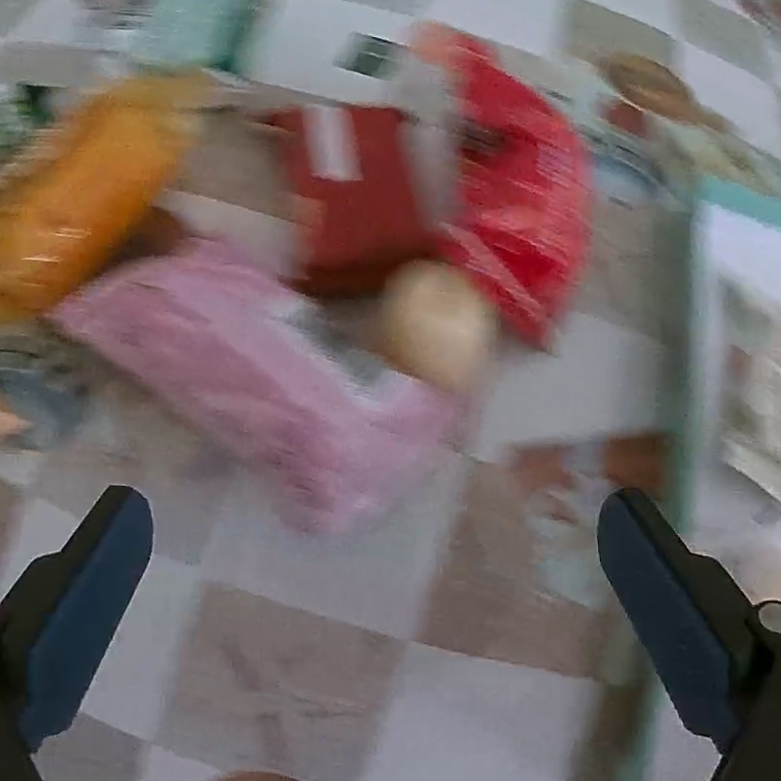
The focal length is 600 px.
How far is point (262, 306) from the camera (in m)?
0.165
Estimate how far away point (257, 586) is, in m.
0.170
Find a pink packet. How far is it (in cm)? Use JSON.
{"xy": [239, 352], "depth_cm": 15.4}
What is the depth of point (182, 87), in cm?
18.5
